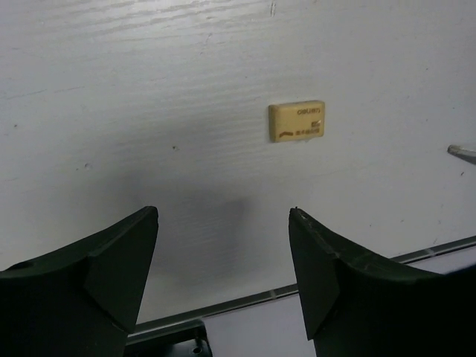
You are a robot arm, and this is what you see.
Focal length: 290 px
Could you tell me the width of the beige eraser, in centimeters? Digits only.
2.3
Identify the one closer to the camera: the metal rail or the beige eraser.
beige eraser
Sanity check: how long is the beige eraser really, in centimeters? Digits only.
3.4
